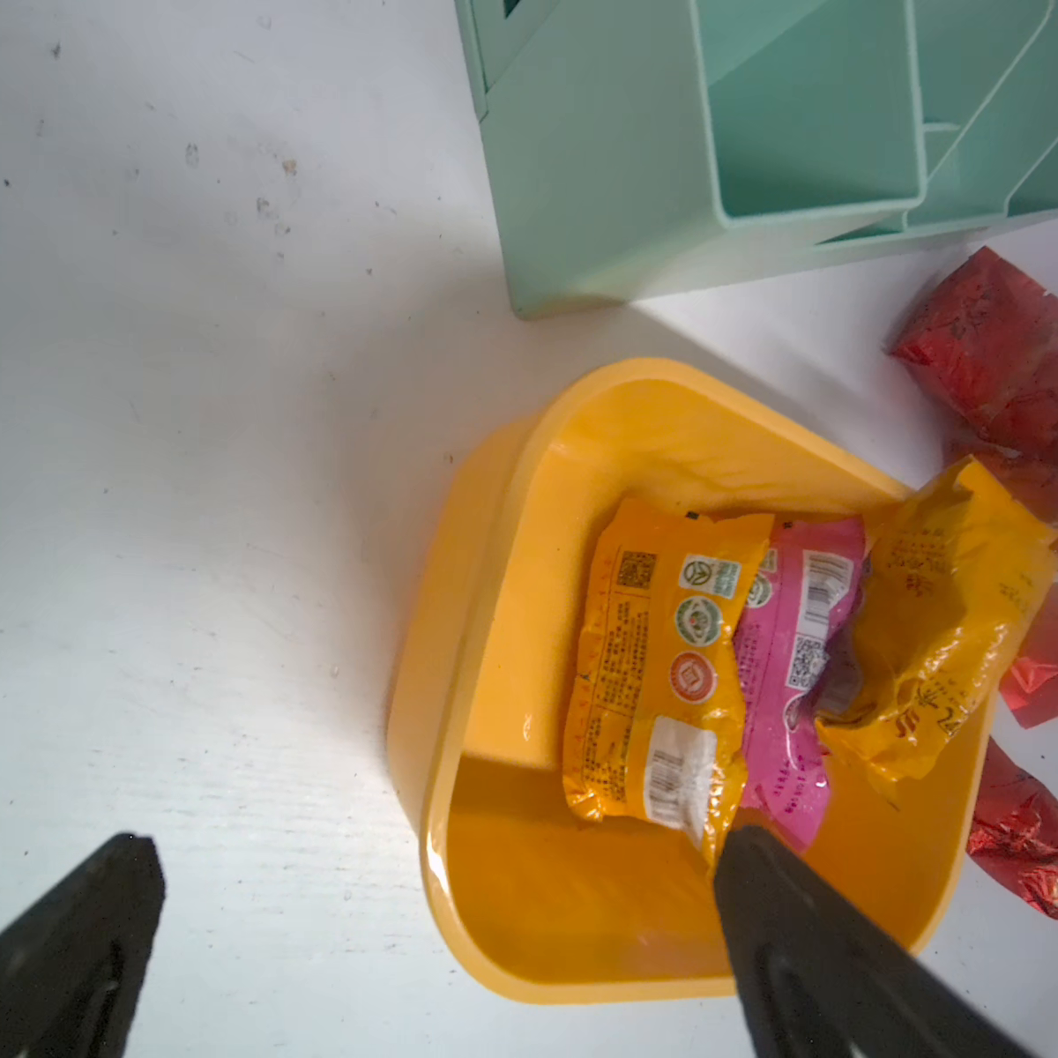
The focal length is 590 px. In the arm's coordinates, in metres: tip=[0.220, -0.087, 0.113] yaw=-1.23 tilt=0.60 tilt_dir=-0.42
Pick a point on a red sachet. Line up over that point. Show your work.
Red sachet: pixel (1020, 846)
Going straight down, the gripper lands at: (307, 678)
Offset right in the picture ≈ 0.377 m
Offset up in the picture ≈ -0.126 m
Picture right, in the arm's axes = (cos(yaw), sin(yaw)) = (cos(-1.23), sin(-1.23)) = (0.334, -0.942)
Picture up, in the arm's axes = (-sin(yaw), cos(yaw)) = (0.942, 0.334)
Move = offset right × picture right + offset up × picture up = 0.377 × (0.334, -0.942) + (-0.126) × (0.942, 0.334) = (0.007, -0.397) m
Goal = tip + move = (0.220, -0.087) + (0.007, -0.397) = (0.227, -0.484) m
Distance to move = √(0.007² + (-0.397)²) = 0.397 m
Lined up before the move (within 0.02 m)? 0.397 ≥ 0.02, so no
